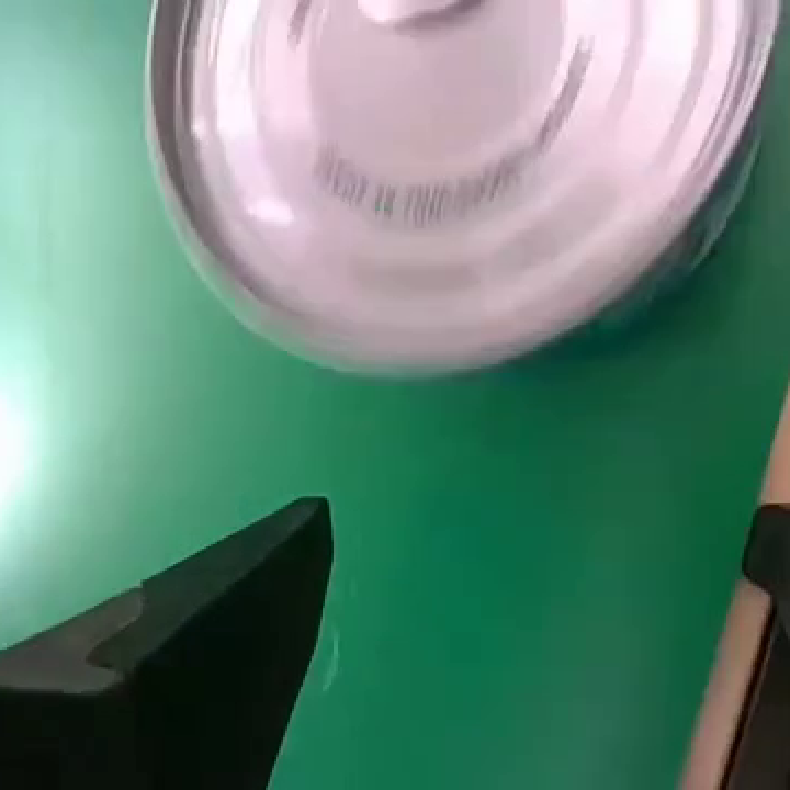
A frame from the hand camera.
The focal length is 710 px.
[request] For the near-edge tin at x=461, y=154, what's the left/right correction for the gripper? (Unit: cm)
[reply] 1.3 cm to the left, more or less.
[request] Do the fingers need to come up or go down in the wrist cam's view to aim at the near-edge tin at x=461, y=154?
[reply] Looks like up.
